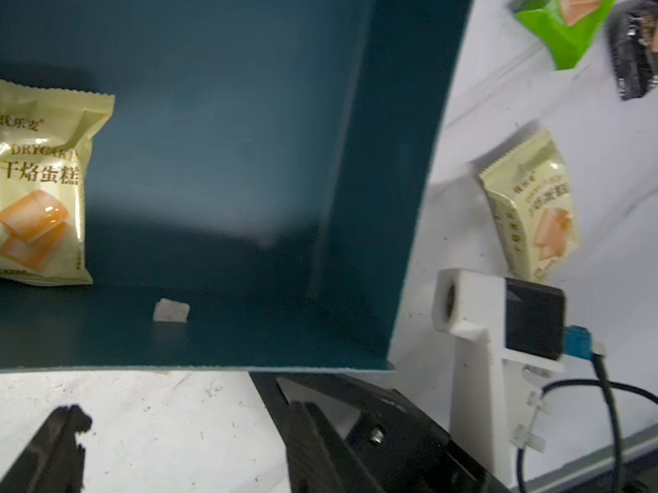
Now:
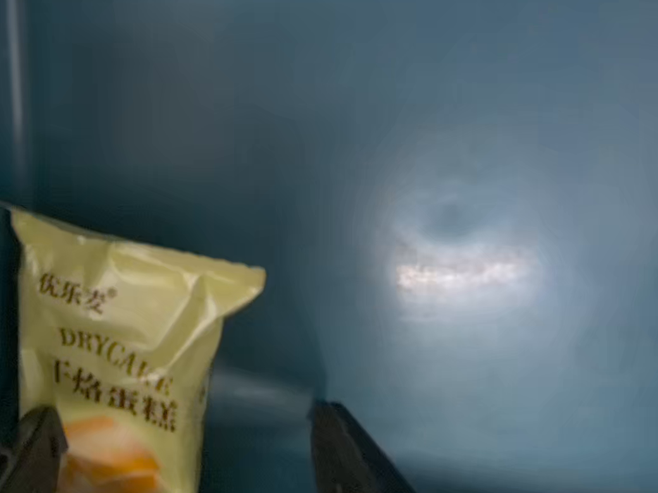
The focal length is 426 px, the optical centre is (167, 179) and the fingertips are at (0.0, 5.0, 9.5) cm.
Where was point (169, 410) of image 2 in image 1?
[75, 172]
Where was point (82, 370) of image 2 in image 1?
[26, 163]
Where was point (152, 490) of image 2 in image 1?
[63, 233]
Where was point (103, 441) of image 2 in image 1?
[34, 209]
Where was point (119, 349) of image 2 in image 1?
[46, 147]
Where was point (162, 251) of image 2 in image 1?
[66, 92]
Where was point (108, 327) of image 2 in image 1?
[40, 138]
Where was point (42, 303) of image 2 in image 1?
[1, 132]
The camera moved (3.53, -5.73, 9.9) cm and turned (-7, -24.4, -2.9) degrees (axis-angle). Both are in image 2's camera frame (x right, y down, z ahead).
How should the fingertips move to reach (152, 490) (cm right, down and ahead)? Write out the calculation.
In image 1: (63, 233)
Lens distortion: small
Corrected for the turn = (63, 233) rotated by (7, 24.4, 2.9) degrees = (246, 179)
Disparity in y = 179 - 490 = -311 px
Pixels from centre = 179 - 179 = 0 px
Depth = (focal length × move down - pixels from centre × move ahead) / disparity = (426 × (-5.73) - 0 × 9.9) / (-311) = (-2440.98 - 0) / (-311) = -2440.98 / (-311) = 7.8 cm
Right of the camera ≈ -0.3 cm
Down from the camera ≈ 5.4 cm
Offset = (right, down, depth) - fingertips = (-0.3, 5.4, 7.8) - (0.0, 5.0, 9.5) = (-0.3, 0.4, -1.7) cm
Would the fingertips close on that exact spot? yes
